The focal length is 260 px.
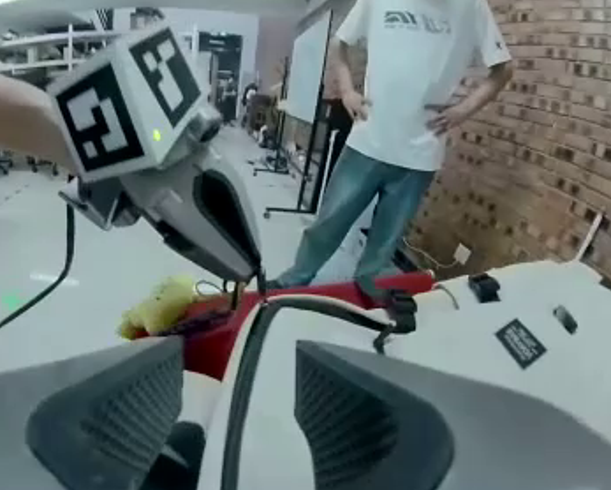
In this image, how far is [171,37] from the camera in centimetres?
11.7

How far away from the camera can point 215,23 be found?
12.222 feet

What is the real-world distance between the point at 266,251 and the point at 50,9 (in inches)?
204.04

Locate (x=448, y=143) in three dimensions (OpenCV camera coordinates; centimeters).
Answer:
(87.3, -57.1, 149.0)

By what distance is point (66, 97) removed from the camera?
0.086m

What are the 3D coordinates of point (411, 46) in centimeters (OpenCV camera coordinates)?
(38.8, -63.8, 74.9)

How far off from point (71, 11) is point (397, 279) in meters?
5.534

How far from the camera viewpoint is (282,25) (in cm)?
385.0

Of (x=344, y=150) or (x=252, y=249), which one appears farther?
(x=344, y=150)

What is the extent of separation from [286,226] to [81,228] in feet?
5.297

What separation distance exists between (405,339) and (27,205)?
2846 mm

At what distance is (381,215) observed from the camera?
3.562ft

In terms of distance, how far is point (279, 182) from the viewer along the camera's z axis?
9.917 feet

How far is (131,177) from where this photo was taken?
13.1cm

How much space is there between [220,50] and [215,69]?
39.6 centimetres

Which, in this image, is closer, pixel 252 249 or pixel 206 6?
pixel 252 249

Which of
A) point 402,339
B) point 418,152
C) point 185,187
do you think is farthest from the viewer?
point 418,152

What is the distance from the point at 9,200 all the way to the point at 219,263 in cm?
299.0

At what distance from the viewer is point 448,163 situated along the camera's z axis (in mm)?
1511

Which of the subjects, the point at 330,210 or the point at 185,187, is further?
the point at 330,210

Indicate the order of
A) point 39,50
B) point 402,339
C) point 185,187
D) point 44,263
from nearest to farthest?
1. point 185,187
2. point 402,339
3. point 44,263
4. point 39,50

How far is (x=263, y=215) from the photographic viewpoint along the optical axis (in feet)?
7.436

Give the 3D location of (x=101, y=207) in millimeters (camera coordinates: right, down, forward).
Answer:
(-137, -23, 144)
